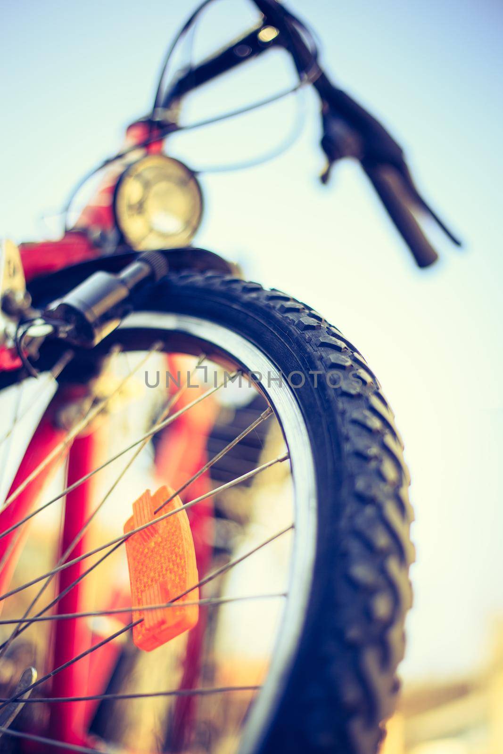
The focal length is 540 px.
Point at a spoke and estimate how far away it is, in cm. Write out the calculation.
Pixel: (133, 697)
Opposite edges: (0, 701), (260, 688)
Apparent size = √((260 − 0)² + (701 − 688)²) = 260 px
Real size ≈ 11.8 cm
Distance = focal length × real size ÷ apparent size = 540 × 11.8 ÷ 260 = 24.5 cm
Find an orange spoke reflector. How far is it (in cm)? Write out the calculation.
Pixel: (161, 569)
Opposite edges: (158, 489), (163, 643)
Apparent size = √((163 − 158)² + (643 − 489)²) = 154 px
Real size ≈ 8.1 cm
Distance = focal length × real size ÷ apparent size = 540 × 8.1 ÷ 154 = 28.4 cm
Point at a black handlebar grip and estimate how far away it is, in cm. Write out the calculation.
Pixel: (401, 211)
Opposite edges: (375, 165), (430, 264)
Apparent size = √((430 − 375)² + (264 − 165)²) = 113 px
Real size ≈ 9.4 cm
Distance = focal length × real size ÷ apparent size = 540 × 9.4 ÷ 113 = 44.9 cm
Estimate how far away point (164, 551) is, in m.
0.287
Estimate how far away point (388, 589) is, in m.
0.221
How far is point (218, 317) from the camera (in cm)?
34.0
